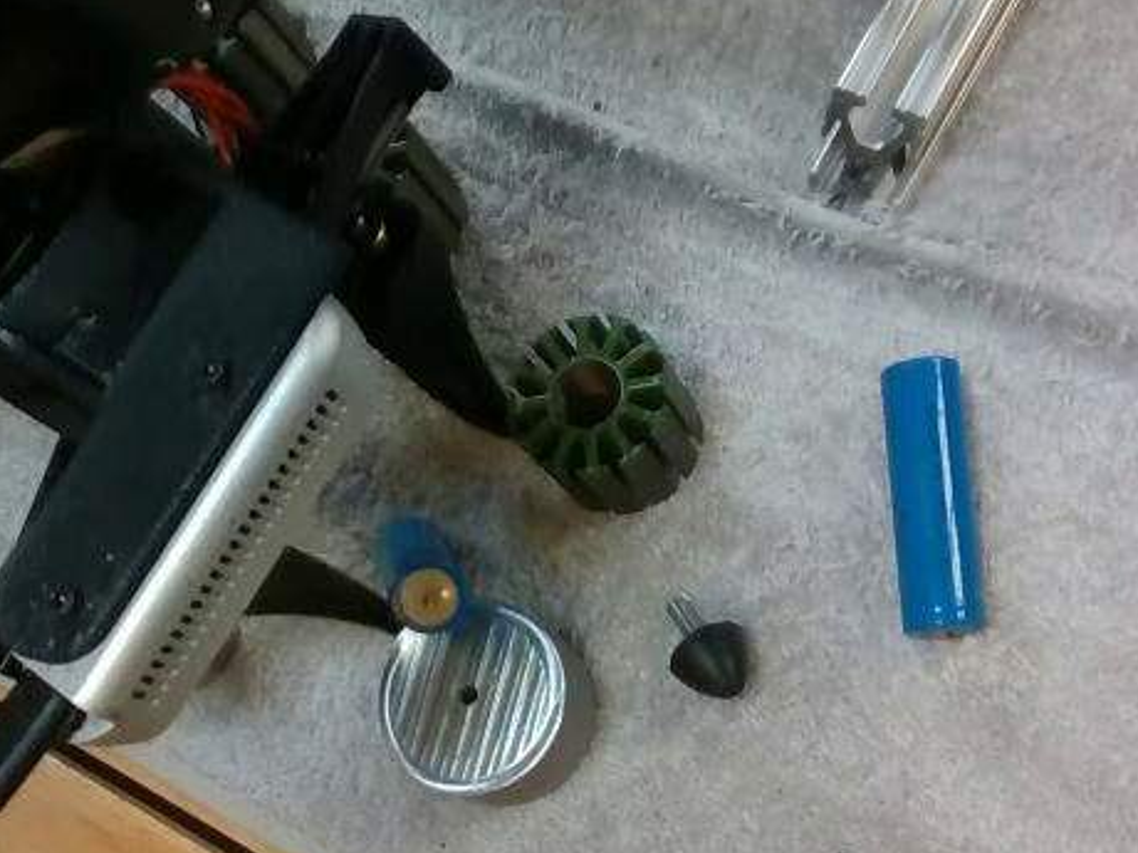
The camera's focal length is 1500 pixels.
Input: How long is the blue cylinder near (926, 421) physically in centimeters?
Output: 6.5 cm
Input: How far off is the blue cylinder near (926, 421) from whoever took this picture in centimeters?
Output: 35.5 cm
